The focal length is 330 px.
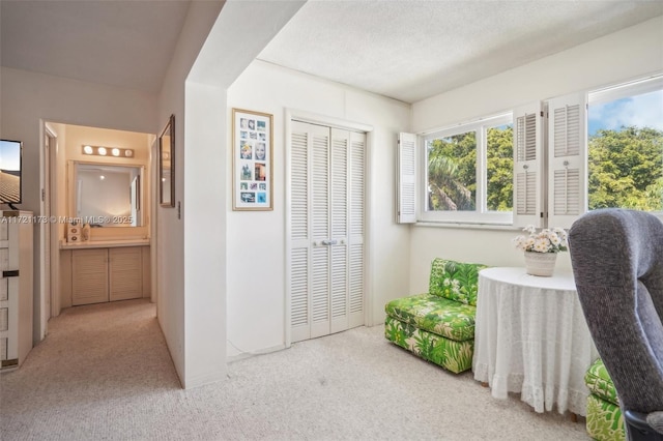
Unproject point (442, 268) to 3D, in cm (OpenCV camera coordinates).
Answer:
(106, 46, 309)

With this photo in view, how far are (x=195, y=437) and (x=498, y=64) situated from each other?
346 cm

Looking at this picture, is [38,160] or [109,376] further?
[38,160]

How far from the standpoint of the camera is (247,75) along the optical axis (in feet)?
8.81

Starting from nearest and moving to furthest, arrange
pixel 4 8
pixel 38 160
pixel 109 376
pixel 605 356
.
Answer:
pixel 605 356 → pixel 4 8 → pixel 109 376 → pixel 38 160

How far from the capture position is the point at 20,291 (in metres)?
2.52

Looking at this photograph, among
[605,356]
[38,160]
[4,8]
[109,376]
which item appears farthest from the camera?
[38,160]

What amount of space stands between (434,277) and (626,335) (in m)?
2.43

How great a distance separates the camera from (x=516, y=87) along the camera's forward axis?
283 centimetres

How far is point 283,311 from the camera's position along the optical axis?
2900 mm

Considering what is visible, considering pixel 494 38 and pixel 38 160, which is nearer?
pixel 494 38

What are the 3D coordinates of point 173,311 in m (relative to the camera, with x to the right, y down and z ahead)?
(-1.26, 0.72, 2.59)

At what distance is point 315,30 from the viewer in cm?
226

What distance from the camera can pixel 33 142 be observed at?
2814 mm

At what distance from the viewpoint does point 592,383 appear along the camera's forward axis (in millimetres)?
1657

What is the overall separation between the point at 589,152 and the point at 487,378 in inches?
73.3

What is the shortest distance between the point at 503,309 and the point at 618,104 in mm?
1761

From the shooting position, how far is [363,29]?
2.24 meters

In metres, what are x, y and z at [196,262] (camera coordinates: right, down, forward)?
(-0.94, 0.29, 2.26)

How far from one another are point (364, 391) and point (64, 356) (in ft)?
8.16

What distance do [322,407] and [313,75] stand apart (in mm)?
2690

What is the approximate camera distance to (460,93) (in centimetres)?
327

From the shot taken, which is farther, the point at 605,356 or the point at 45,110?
the point at 45,110
